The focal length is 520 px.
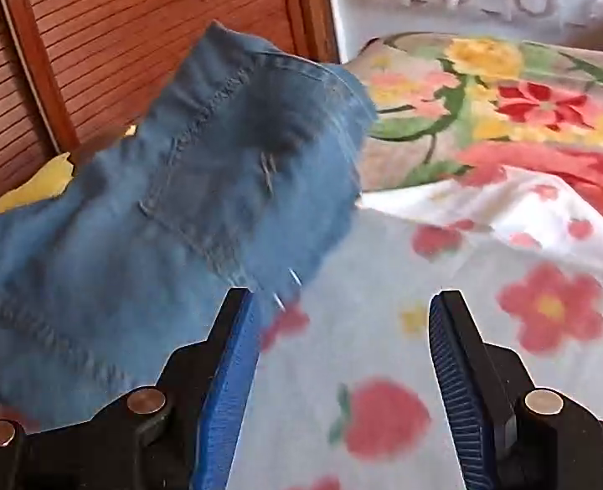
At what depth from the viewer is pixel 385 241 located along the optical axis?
41.5 centimetres

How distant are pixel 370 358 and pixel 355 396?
0.030m

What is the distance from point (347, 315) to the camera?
370mm

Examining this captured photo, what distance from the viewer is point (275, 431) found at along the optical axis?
1.020ft

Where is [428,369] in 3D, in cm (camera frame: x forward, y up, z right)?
(32.2, -7.9, 7.7)

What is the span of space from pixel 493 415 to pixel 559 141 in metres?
0.949

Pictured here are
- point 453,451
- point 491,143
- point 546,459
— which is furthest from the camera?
point 491,143

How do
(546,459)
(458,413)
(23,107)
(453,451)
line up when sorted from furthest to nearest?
(23,107) → (453,451) → (458,413) → (546,459)

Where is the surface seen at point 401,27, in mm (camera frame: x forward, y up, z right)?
(2077, 901, 411)

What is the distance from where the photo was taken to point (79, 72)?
2.631ft

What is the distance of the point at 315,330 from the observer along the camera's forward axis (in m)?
0.366

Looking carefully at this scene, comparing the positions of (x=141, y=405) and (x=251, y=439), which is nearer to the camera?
(x=141, y=405)

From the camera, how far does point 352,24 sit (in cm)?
221.1

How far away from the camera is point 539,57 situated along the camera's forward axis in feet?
3.816

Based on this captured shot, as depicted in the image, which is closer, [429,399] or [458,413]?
[458,413]

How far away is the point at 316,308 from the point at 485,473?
30.6 centimetres

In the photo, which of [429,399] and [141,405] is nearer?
[141,405]

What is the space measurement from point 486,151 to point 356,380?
2.275ft

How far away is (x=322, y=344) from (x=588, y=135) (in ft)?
2.604

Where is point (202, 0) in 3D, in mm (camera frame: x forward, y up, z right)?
(976, 478, -206)

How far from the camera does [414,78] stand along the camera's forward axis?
45.64 inches

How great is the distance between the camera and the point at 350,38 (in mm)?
2264

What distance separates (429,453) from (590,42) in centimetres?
188.7
